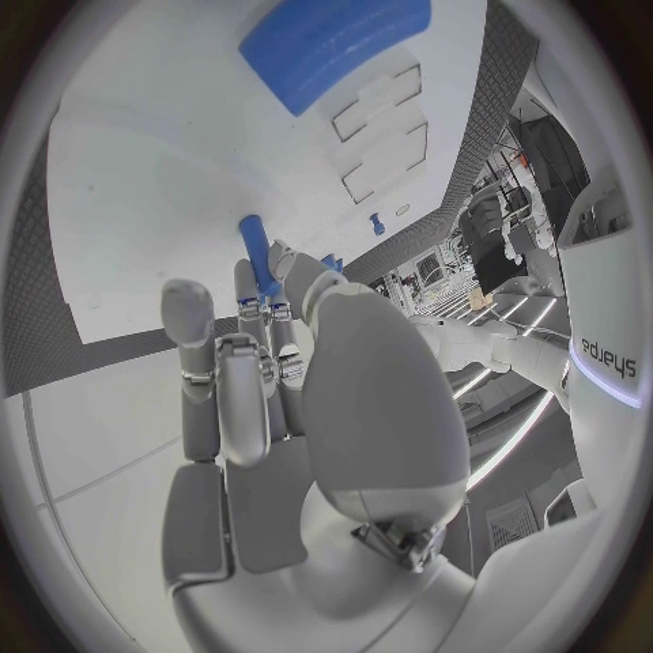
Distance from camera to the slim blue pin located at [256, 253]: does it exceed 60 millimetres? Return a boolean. true
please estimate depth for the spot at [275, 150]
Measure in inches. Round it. ~3 inches
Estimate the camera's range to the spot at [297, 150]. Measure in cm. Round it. ~9 centimetres
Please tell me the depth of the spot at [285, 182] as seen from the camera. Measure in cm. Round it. ~11 centimetres
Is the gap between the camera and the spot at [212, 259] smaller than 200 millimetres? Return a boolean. true
